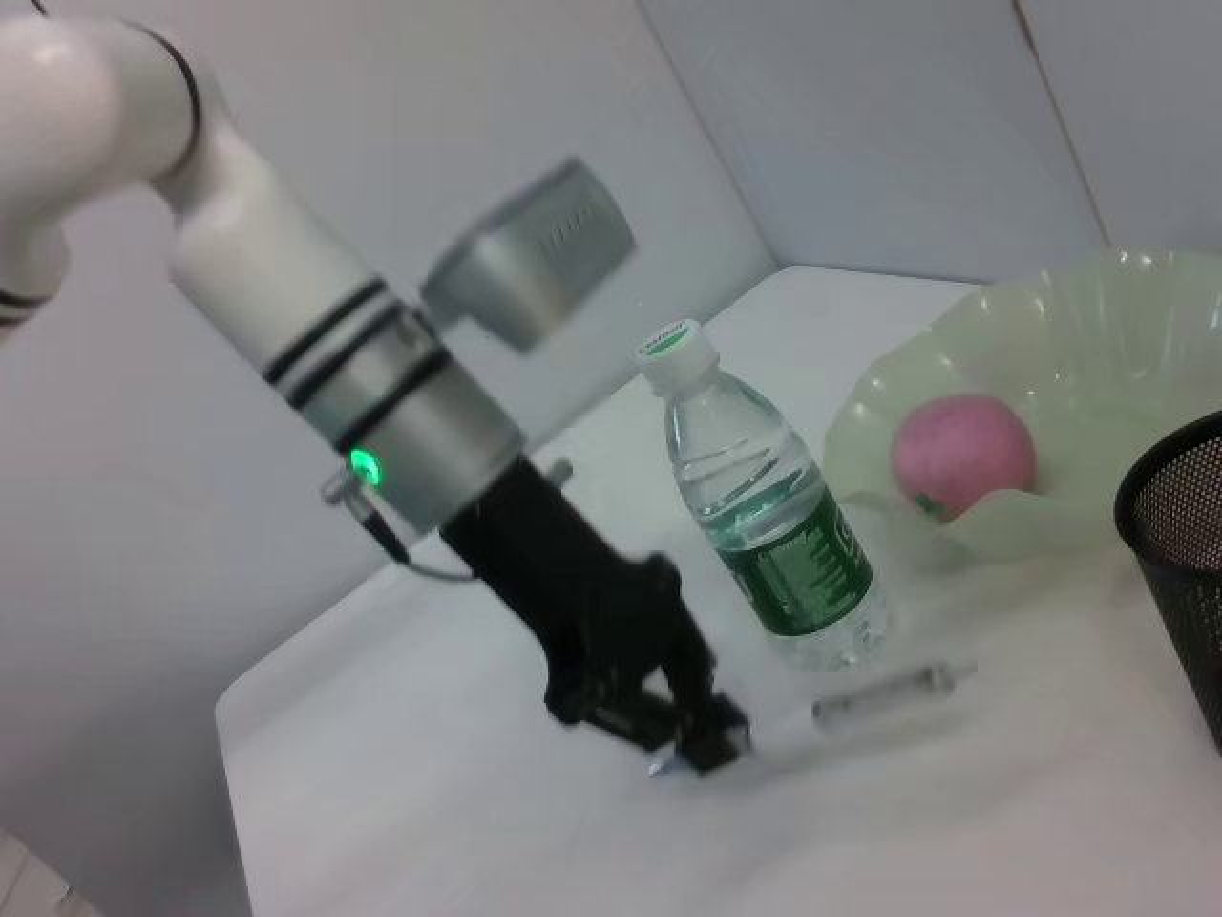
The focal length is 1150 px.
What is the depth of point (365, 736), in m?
0.730
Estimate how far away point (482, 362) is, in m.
0.959
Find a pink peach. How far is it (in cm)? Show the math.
Location: (963, 453)
Opposite edges: (894, 478), (1026, 427)
Size in the image = √((1026 − 894)² + (478 − 427)²) = 142 px
Real size ≈ 6.6 cm
Depth = focal length × real size / size in the image = 1150 × 6.6 / 142 = 53.5 cm
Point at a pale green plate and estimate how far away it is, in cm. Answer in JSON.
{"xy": [1070, 381], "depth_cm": 63.1}
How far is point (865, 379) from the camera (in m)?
0.658
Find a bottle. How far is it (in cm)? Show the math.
Location: (764, 509)
Opposite edges: (657, 334), (860, 658)
Size in the image = √((860 − 657)² + (658 − 334)²) = 382 px
Real size ≈ 18.1 cm
Depth = focal length × real size / size in the image = 1150 × 18.1 / 382 = 54.5 cm
